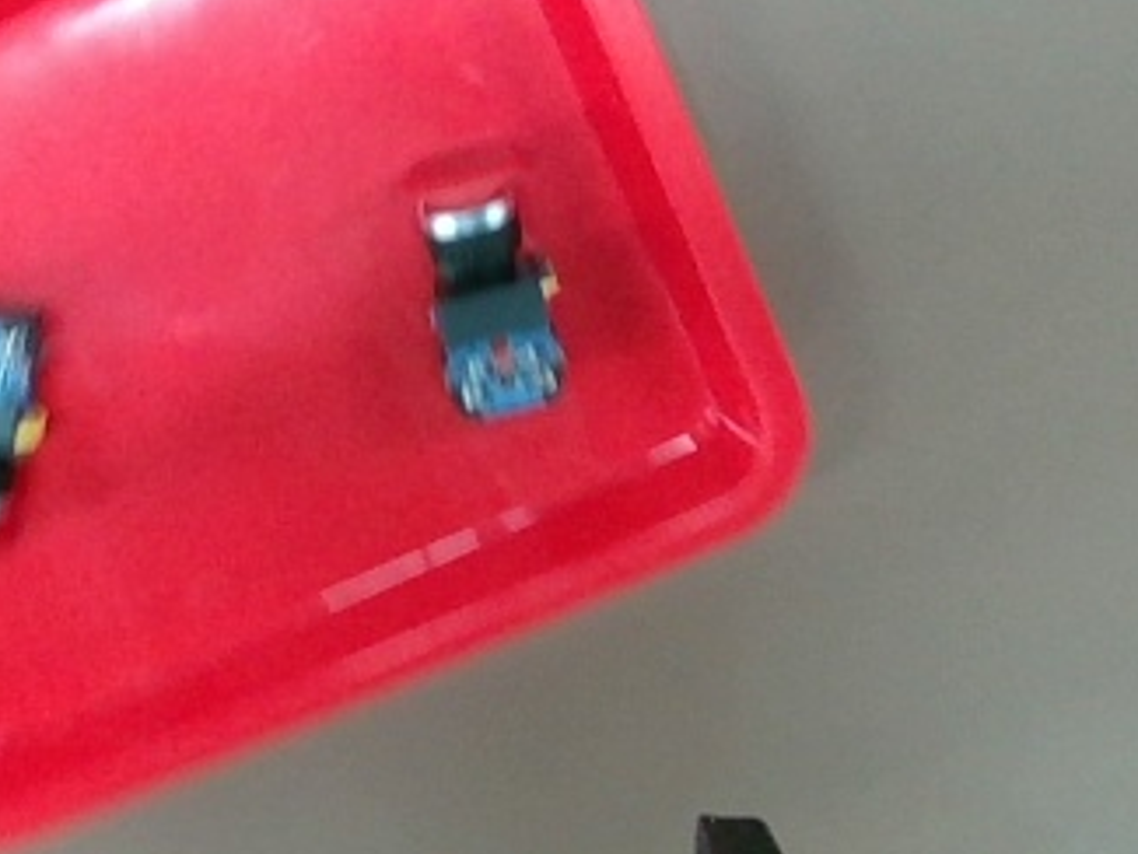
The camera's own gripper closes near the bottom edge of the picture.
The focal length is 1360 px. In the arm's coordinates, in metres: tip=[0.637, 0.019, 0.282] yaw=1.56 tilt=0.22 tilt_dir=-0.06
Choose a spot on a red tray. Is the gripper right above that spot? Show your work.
Red tray: at (159, 110)
Where the gripper would land: (360, 264)
Error right in the picture ≈ -0.061 m
Error up in the picture ≈ 0.050 m
Picture right, in the arm's axes = (cos(yaw), sin(yaw)) = (cos(1.56), sin(1.56)) = (0.011, 1.000)
Picture up, in the arm's axes = (-sin(yaw), cos(yaw)) = (-1.000, 0.011)
Move = error right × picture right + error up × picture up = -0.061 × (0.011, 1.000) + 0.050 × (-1.000, 0.011) = (-0.051, -0.060) m
New position = tip + move = (0.637, 0.019) + (-0.051, -0.060) = (0.586, -0.041) m
Distance to move = √((-0.051)² + (-0.060)²) = 0.079 m
Lined up (within 0.02 m)? 0.079 ≥ 0.02, so no
